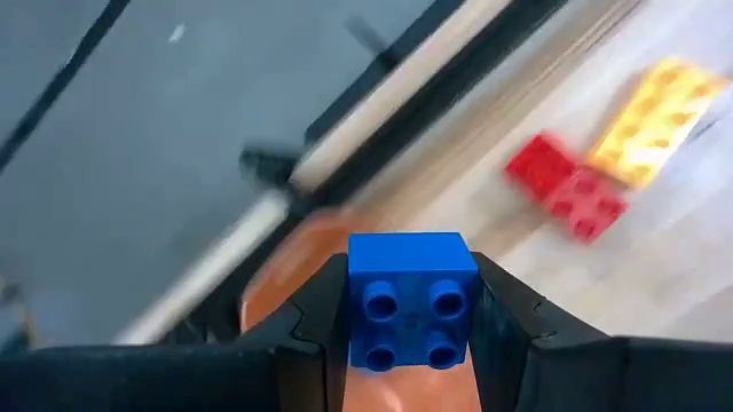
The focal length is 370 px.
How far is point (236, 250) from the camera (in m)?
0.261
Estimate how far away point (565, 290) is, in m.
0.227
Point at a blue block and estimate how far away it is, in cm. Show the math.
Position in the image: (412, 309)
Endpoints: (413, 234), (413, 365)
Size in pixels = 365 - 234 = 131 px
Physical size ≈ 3.4 cm
Distance from the camera = focal length · physical size / size in pixels = 370 · 3.4 / 131 = 9.6 cm
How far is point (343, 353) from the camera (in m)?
0.085
